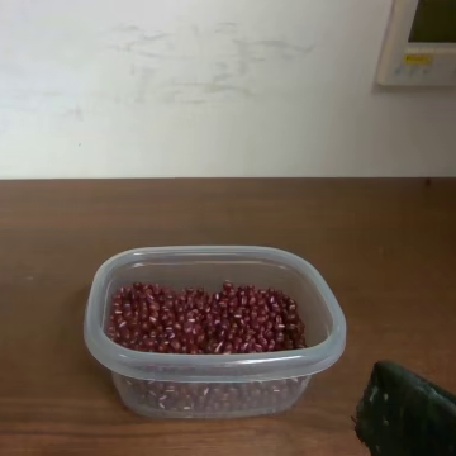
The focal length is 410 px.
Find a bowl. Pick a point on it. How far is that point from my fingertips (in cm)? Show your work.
Where the fingertips would meet: pixel (170, 378), depth: about 9.5 cm
Bowl: pixel (264, 393), depth: about 25.4 cm
Ahead = object depth - fingertip depth = 25.4 - 9.5 = 15.9 cm
Right of the fingertips: about 5.8 cm
Down from the fingertips: about 6.8 cm
Total distance = sqrt(ahead^2 + right^2 + down^2) = sqrt(15.9^2 + 5.8^2 + 6.8^2) = 18.2 cm
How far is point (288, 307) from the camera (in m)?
0.305
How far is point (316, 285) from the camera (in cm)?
28.3
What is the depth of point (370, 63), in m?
0.563
